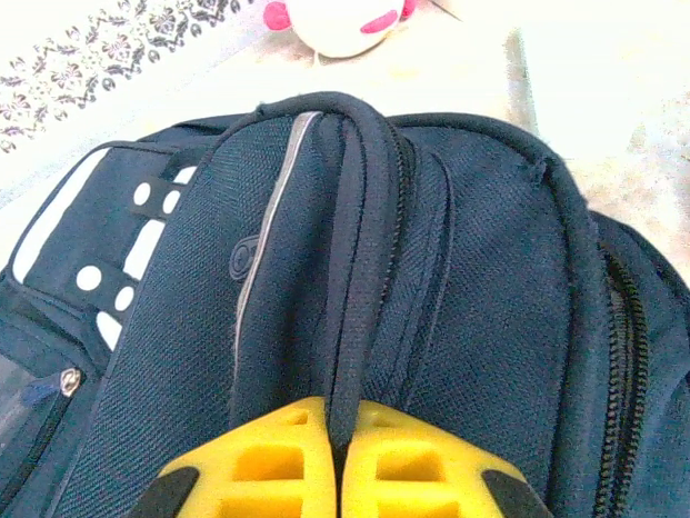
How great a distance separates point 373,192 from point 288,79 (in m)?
0.441

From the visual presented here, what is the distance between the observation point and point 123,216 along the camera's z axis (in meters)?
0.265

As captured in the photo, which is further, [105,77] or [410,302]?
[105,77]

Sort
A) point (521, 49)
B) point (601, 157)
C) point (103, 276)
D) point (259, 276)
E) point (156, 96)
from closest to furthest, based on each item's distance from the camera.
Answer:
point (259, 276)
point (103, 276)
point (601, 157)
point (521, 49)
point (156, 96)

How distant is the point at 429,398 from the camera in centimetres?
9.4

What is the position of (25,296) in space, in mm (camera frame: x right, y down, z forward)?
(-200, 23, 265)

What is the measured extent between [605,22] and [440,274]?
46.4cm

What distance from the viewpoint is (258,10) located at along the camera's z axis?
546 mm

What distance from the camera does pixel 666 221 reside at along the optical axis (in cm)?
28.8

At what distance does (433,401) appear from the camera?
93mm

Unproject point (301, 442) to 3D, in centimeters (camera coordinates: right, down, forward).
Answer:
(-0.7, 3.0, 7.1)

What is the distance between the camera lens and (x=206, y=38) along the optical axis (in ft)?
1.698

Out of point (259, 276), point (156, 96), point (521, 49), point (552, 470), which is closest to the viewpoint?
point (552, 470)

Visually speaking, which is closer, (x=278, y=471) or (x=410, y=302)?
(x=278, y=471)

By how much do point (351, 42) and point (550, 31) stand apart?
0.652 ft

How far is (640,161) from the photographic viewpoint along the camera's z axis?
0.321m

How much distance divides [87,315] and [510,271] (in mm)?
241

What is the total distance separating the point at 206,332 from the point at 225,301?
0.011 m

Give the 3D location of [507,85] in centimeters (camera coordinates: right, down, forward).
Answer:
(14.9, -15.9, 40.3)

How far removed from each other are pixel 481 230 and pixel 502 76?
0.361 m

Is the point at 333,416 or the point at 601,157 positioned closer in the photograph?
the point at 333,416

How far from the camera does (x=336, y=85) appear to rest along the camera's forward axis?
455 millimetres

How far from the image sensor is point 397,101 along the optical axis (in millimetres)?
420
